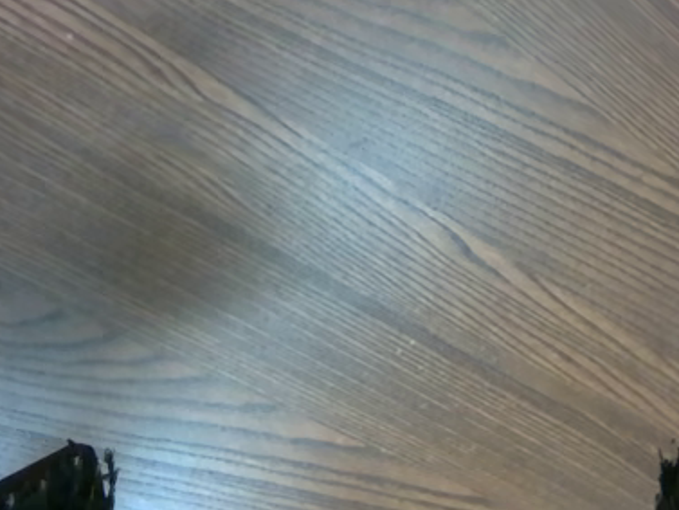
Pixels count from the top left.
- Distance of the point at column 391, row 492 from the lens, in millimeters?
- Depth: 413 mm.
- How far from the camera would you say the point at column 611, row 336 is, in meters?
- Around 0.426 m.
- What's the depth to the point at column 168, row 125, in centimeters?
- Approximately 35.2 cm.
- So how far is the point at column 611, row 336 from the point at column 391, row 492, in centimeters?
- approx 20.2 cm
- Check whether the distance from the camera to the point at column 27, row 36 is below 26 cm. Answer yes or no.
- no
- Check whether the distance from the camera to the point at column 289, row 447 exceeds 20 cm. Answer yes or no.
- yes
